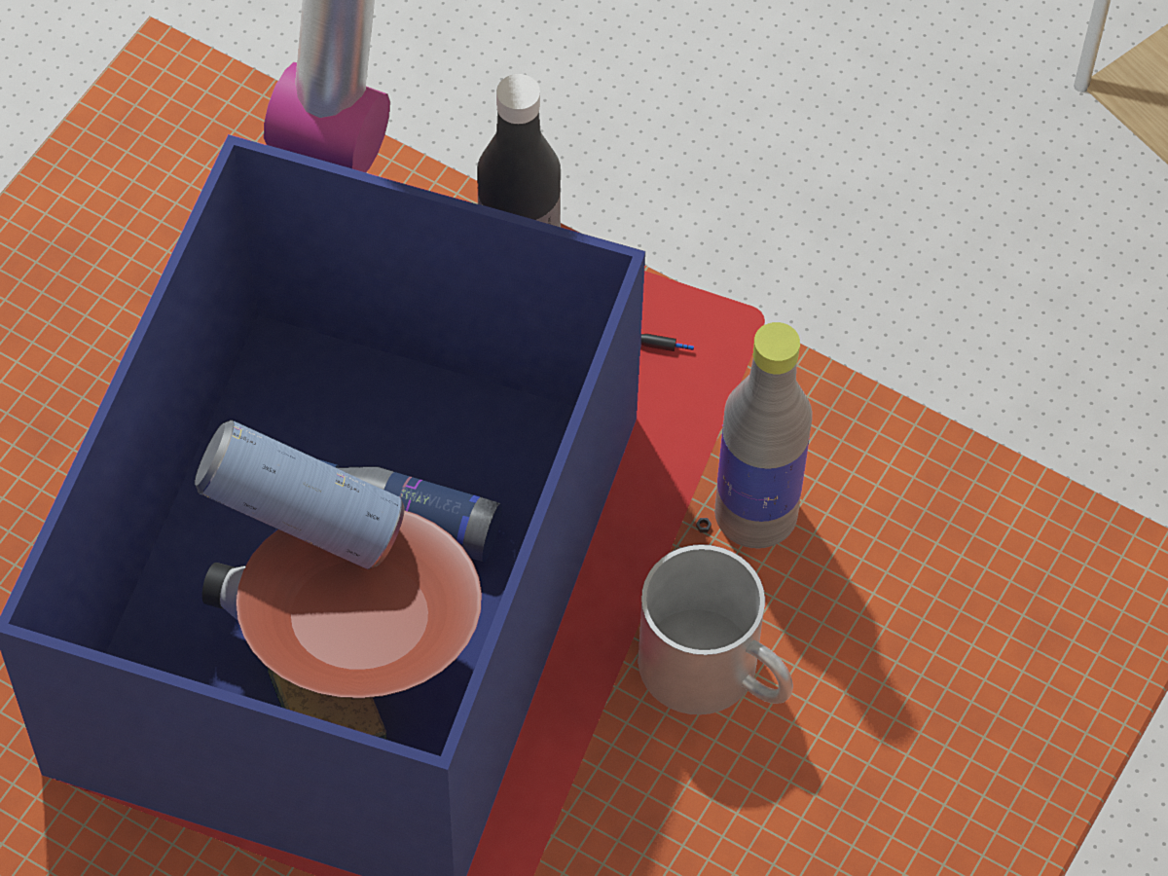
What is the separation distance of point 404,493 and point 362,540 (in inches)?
4.71

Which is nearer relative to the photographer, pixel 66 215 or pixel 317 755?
pixel 317 755

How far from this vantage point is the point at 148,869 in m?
2.121

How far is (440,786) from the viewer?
6.389ft

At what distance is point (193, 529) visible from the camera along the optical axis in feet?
7.380

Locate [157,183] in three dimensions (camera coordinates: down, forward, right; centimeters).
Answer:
(-19.4, 240.4, -32.5)

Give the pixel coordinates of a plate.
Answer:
(360, 611)

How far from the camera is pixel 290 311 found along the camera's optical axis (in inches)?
91.38

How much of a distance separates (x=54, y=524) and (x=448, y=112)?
155.5cm

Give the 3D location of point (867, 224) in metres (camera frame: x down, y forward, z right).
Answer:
(-0.232, 3.422, 0.308)

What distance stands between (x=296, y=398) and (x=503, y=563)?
0.204m

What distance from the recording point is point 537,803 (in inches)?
84.61

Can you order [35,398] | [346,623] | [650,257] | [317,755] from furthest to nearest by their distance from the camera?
1. [650,257]
2. [35,398]
3. [346,623]
4. [317,755]

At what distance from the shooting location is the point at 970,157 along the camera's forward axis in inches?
136.56

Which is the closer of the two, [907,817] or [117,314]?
[907,817]

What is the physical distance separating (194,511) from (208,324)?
0.455ft

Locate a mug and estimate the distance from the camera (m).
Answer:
[705, 633], 2.212 m

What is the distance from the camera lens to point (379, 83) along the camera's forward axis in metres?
3.509

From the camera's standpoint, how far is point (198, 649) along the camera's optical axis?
7.222 ft
